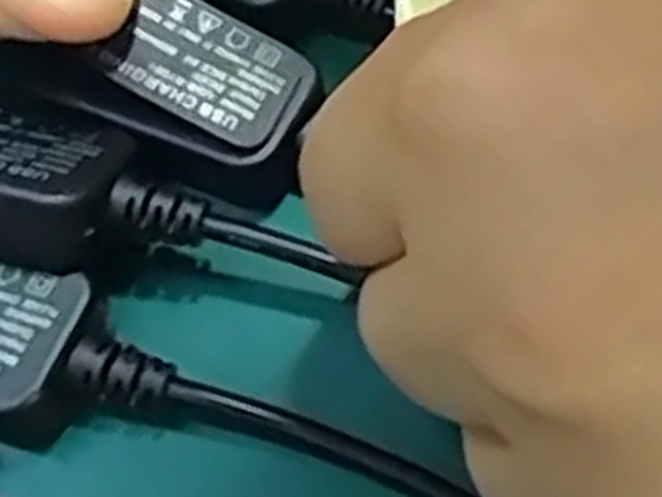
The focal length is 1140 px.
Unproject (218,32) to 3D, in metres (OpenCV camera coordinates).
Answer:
(-0.016, -0.031, 0.163)

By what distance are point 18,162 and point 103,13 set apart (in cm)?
2.2

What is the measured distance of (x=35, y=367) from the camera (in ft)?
0.48

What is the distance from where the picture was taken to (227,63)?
6.35 inches

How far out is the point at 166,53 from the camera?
0.16 metres

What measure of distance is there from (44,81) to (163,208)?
3.0 centimetres

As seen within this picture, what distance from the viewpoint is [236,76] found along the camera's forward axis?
0.528 feet

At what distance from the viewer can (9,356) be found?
0.15 m

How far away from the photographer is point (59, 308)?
151 millimetres

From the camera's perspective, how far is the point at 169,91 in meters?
0.16

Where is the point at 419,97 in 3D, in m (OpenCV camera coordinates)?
(0.007, -0.012, 0.092)

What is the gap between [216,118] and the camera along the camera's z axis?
6.22 inches

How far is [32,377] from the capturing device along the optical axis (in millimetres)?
147

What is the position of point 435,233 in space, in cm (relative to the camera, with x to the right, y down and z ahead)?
(0.9, -0.1, 9.4)
